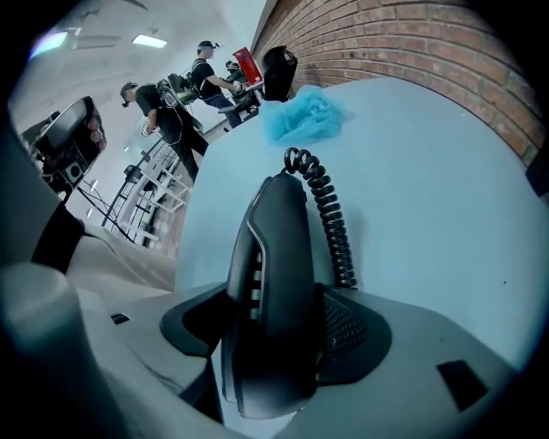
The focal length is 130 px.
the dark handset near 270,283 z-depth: 8.2 cm.
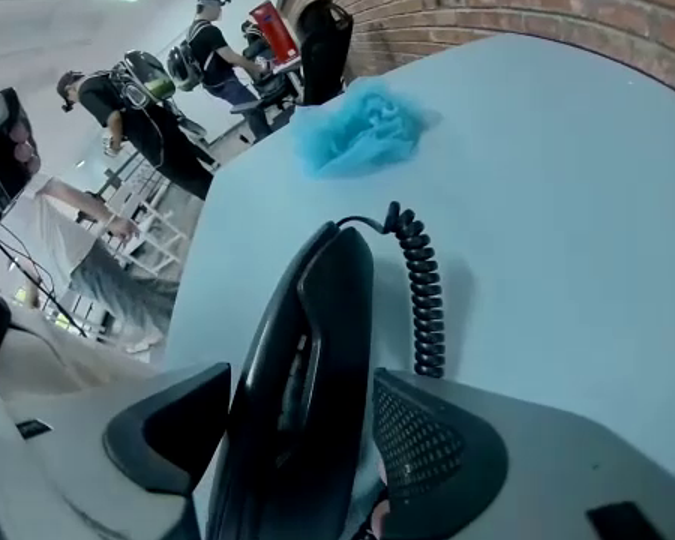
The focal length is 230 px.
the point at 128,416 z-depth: 3.7 cm.
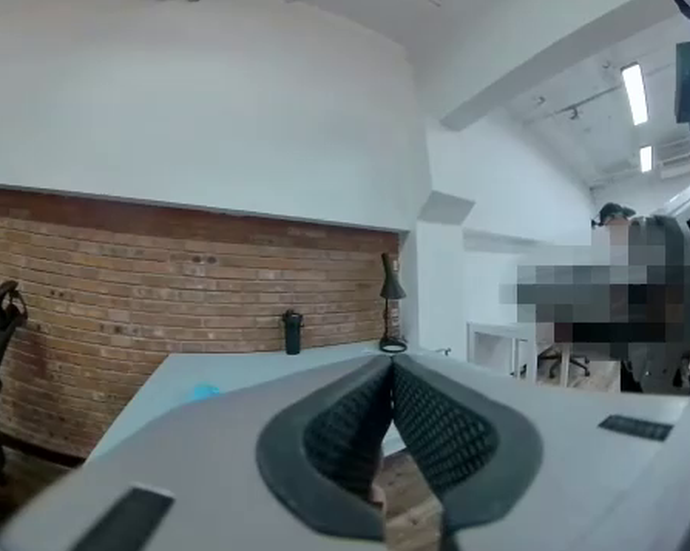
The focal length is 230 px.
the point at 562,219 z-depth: 227.4 cm.
